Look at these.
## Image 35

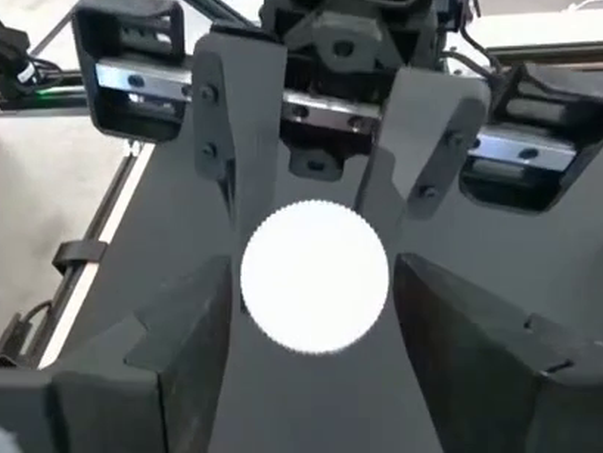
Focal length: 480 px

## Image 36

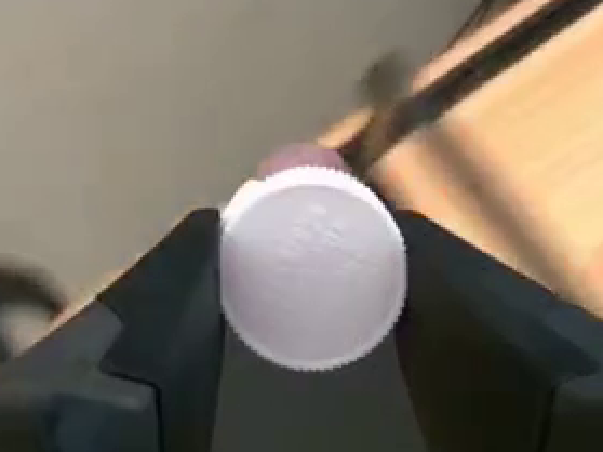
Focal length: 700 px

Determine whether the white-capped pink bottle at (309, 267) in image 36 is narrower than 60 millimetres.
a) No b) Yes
b) Yes
